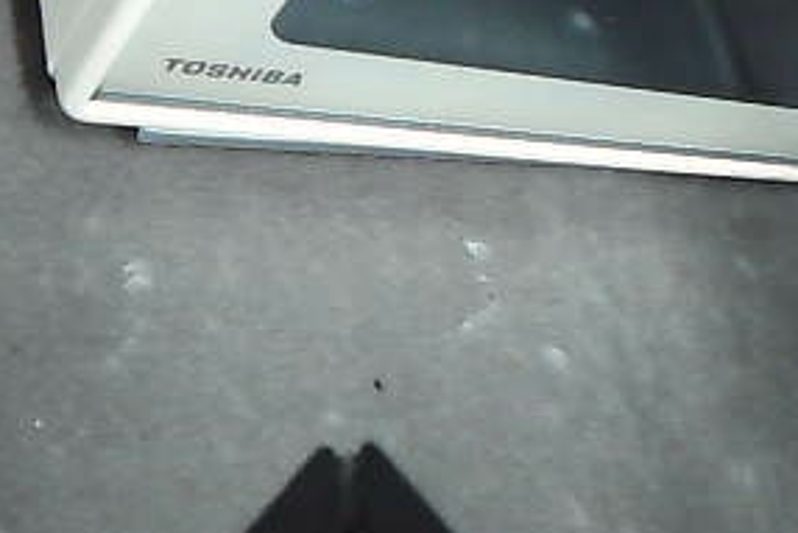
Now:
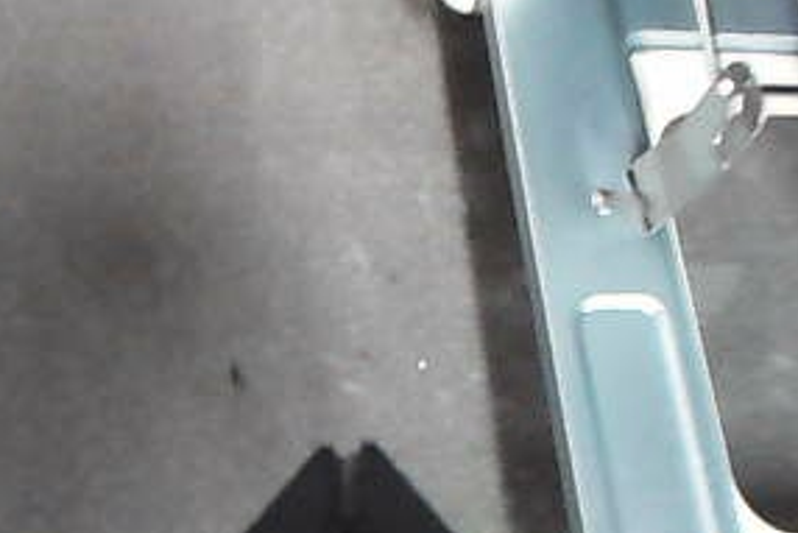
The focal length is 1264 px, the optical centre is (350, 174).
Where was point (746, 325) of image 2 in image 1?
[307, 389]
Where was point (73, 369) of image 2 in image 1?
out of view
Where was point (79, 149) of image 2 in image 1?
out of view
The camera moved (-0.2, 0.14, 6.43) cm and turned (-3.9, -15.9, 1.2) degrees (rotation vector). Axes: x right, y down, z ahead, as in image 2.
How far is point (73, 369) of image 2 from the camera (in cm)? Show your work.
In image 1: out of view, so can't triangulate
Depth by eye ≈ 25.6 cm
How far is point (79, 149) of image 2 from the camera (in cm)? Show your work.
In image 1: out of view, so can't triangulate
Depth by eye ≈ 27.7 cm
